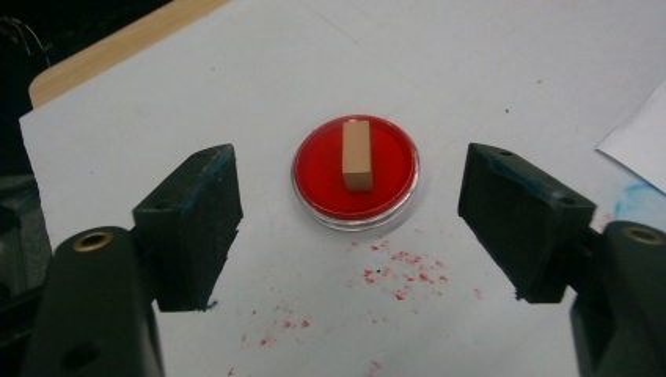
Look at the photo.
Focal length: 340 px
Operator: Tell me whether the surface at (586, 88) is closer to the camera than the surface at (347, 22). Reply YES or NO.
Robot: YES
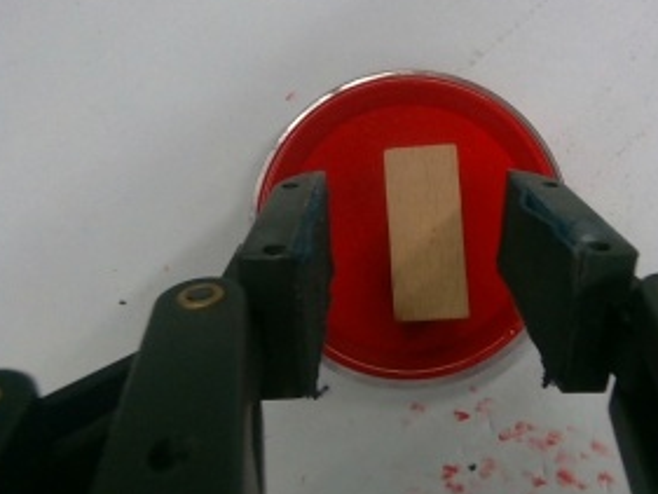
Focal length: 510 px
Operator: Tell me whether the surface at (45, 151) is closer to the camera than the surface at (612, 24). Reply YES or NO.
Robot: NO
